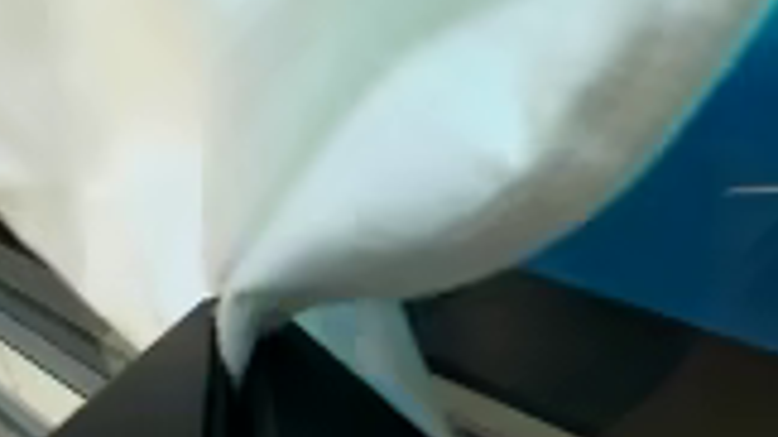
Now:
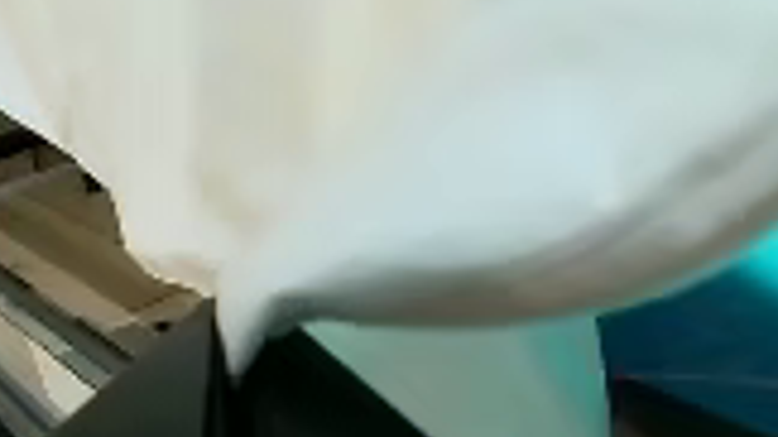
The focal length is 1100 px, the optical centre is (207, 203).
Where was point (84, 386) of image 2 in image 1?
out of view
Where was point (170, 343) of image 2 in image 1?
on the gripper
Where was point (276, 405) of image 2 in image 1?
on the gripper
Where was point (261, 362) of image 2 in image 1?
on the gripper
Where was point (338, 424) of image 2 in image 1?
on the gripper
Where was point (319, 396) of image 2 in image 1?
on the gripper
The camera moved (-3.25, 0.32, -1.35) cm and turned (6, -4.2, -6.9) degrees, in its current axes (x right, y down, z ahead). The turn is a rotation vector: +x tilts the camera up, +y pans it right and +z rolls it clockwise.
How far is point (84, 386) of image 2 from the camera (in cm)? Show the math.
Match in image 1: out of view, so can't triangulate
Estimated depth ≈ 53.9 cm
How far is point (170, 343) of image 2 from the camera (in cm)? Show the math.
Match in image 1: it moves with the camera, so can't triangulate
Estimated depth ≈ 14.8 cm
